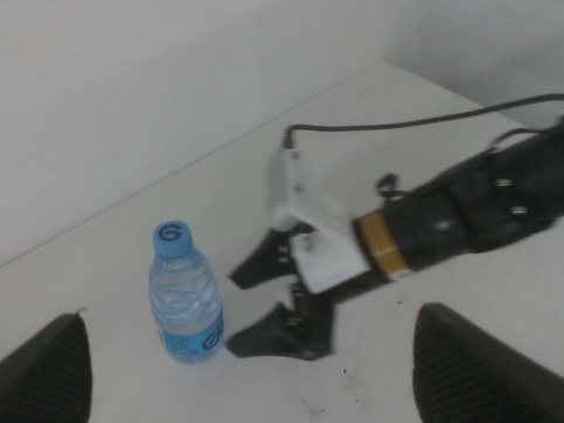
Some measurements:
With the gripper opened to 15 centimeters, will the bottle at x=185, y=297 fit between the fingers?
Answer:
yep
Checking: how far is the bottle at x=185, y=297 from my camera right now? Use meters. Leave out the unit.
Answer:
0.461
